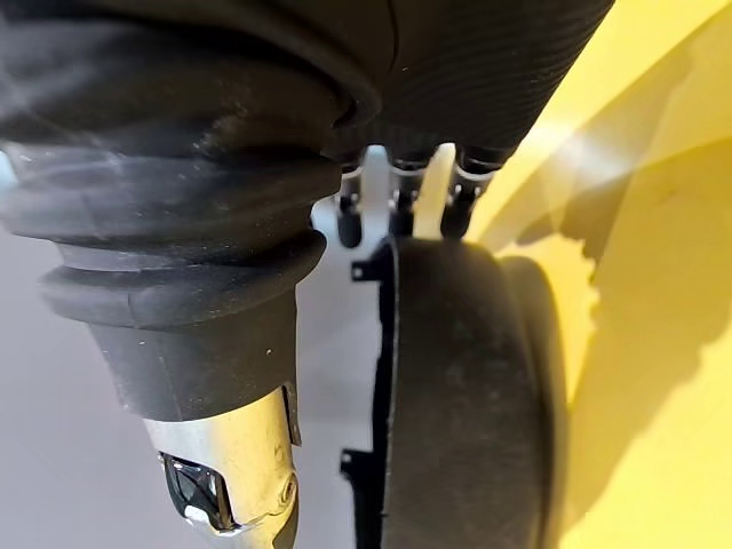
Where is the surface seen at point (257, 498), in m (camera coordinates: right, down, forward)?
(-0.024, 0.050, 0.084)

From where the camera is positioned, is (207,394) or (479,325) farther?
(479,325)

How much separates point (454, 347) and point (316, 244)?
9.2 centimetres

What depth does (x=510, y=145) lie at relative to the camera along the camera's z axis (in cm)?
9.4

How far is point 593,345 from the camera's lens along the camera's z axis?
0.546 feet

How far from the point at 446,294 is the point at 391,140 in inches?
2.78

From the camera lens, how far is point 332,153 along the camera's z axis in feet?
0.360

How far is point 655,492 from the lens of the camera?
139 millimetres

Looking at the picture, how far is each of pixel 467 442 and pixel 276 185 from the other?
4.78 inches

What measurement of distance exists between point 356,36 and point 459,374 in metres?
0.121

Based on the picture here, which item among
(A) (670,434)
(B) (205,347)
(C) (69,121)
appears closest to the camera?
(C) (69,121)

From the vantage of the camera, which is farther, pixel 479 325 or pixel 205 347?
pixel 479 325

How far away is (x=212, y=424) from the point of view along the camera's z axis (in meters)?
0.072

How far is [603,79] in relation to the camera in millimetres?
176

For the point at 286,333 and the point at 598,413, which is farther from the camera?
the point at 598,413

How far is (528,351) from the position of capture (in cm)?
16.7

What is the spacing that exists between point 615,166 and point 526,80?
134 mm

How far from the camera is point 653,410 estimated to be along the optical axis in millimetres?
144

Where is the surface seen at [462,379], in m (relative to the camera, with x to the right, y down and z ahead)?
(0.042, 0.036, 0.139)

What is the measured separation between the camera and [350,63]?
0.171ft

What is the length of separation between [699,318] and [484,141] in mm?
121

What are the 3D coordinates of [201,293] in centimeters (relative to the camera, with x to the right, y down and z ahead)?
(-2.5, 0.1, 5.5)

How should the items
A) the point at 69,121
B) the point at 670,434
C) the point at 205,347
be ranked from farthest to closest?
the point at 670,434
the point at 205,347
the point at 69,121
